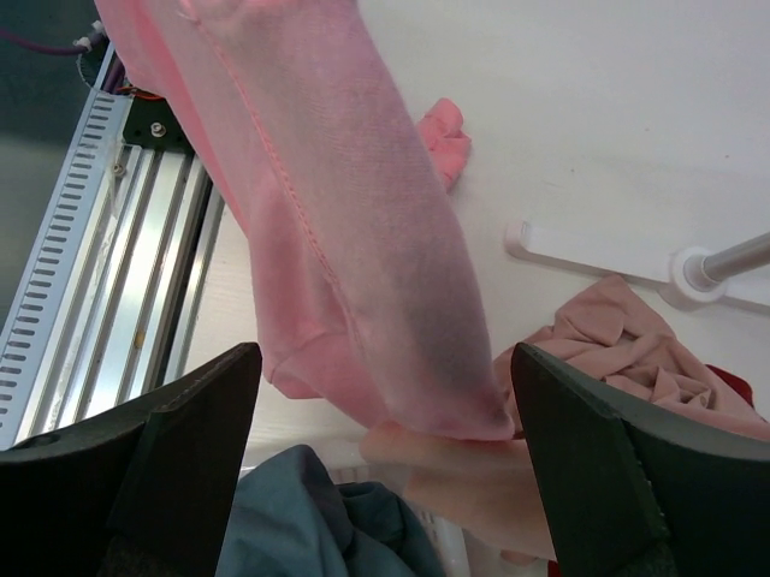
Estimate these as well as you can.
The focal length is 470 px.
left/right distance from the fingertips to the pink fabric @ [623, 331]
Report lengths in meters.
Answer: 0.211 metres to the right
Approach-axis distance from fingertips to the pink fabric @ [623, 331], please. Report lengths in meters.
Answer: about 0.162 metres
